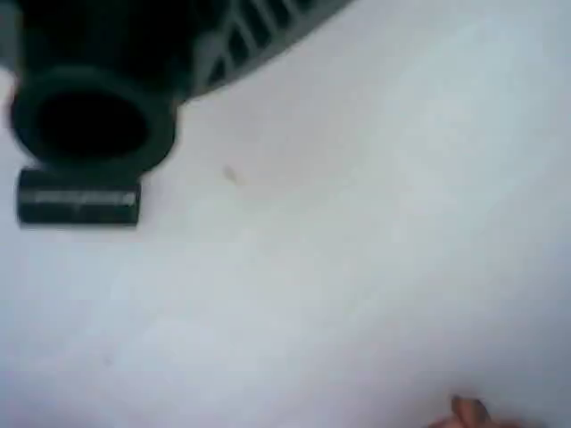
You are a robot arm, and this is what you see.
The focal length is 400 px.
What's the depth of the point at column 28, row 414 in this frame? Approximately 21.1 centimetres.
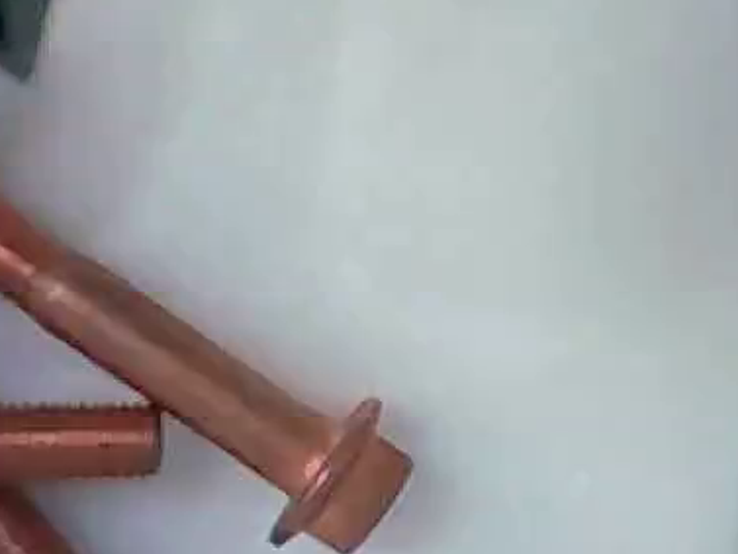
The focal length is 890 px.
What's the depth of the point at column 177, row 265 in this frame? Approximately 22.4 centimetres.
